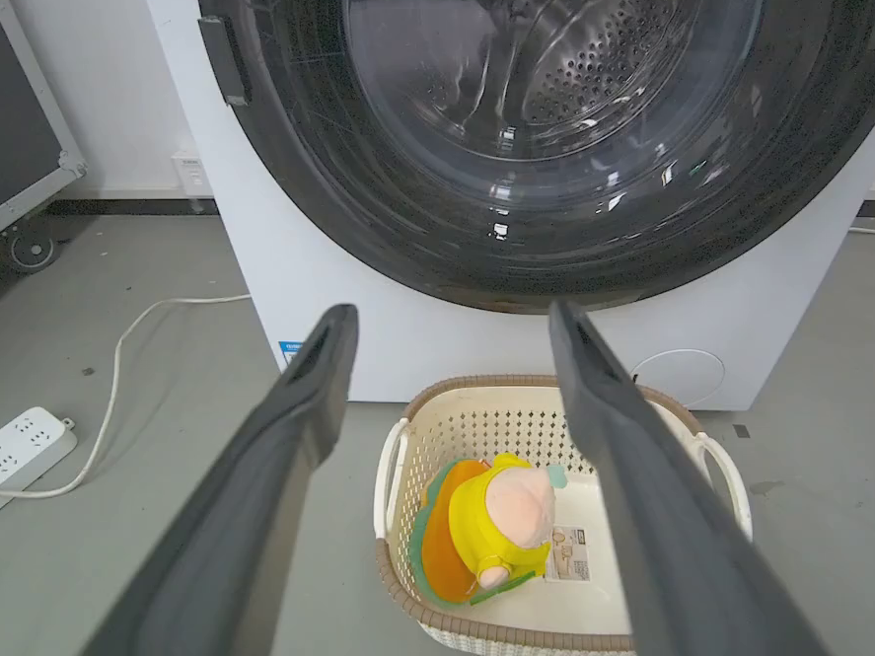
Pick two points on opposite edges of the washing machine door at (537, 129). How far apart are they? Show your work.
True size: about 46.7 cm
Opposite edges: (243, 129), (868, 129)
Apparent size = 868 - 243 = 625 px
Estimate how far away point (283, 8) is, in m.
0.343
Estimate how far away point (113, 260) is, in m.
1.010
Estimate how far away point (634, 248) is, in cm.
41.7
